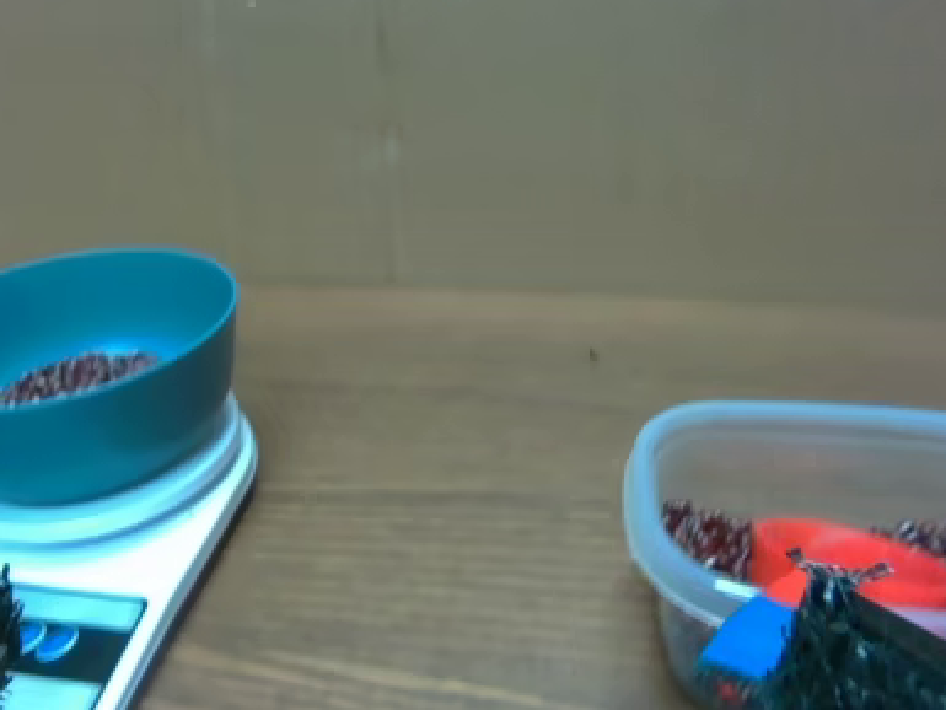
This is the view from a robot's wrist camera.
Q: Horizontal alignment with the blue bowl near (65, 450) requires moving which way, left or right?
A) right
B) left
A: B) left
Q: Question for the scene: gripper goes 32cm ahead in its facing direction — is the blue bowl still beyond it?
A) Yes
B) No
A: B) No
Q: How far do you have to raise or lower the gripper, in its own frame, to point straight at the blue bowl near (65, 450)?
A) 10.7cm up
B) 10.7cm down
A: B) 10.7cm down
